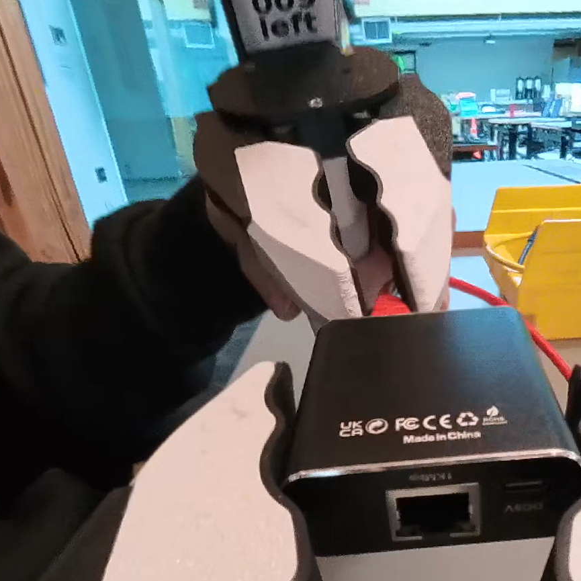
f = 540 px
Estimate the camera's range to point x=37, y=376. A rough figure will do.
0.36 m
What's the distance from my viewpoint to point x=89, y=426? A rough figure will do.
0.36 m
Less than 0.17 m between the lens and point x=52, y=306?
No
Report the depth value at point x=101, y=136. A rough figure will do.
5.62 m
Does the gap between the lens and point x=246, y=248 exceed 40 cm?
No
